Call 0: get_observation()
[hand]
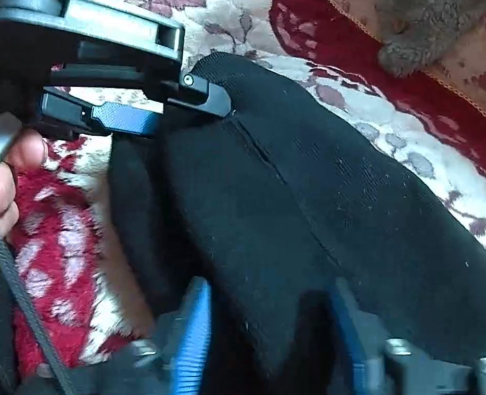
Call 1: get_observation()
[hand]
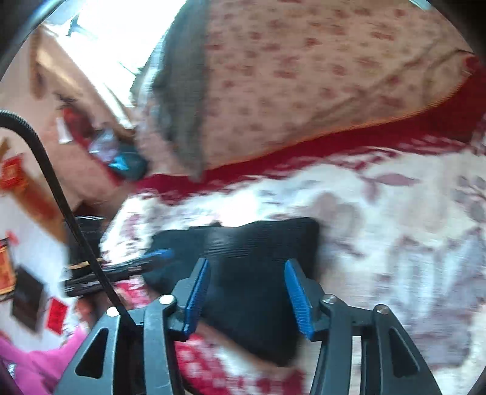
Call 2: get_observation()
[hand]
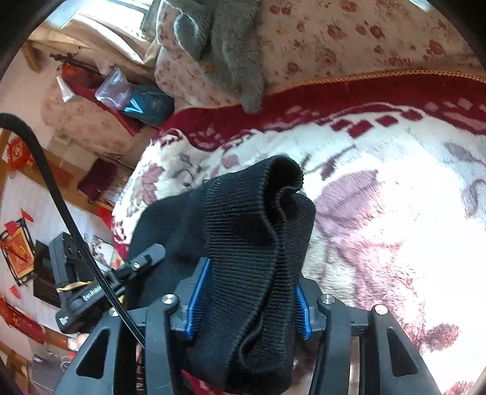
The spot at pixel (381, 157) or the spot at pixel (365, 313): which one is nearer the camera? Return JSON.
{"estimate": "spot at pixel (365, 313)"}
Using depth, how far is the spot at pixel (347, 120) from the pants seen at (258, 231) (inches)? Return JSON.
{"estimate_in": 7.1}
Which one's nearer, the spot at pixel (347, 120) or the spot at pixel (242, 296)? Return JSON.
{"estimate": "spot at pixel (242, 296)"}
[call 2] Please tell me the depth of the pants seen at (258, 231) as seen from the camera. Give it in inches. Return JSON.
{"estimate_in": 2.9}
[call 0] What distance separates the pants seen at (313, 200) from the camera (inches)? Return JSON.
{"estimate_in": 5.4}
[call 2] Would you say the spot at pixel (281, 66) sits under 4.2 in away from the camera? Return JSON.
{"estimate": false}
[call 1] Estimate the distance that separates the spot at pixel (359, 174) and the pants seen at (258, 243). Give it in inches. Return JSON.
{"estimate_in": 6.8}
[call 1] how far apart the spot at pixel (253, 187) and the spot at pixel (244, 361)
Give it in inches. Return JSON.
{"estimate_in": 11.6}
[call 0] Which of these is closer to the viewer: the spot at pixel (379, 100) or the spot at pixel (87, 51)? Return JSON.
{"estimate": "spot at pixel (87, 51)"}
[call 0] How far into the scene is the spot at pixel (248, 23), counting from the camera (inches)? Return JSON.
{"estimate_in": 15.8}
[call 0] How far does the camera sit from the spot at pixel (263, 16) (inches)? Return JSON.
{"estimate_in": 16.1}
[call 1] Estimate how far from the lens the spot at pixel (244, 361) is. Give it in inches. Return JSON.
{"estimate_in": 6.0}
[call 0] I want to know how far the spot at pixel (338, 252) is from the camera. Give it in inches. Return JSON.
{"estimate_in": 4.8}
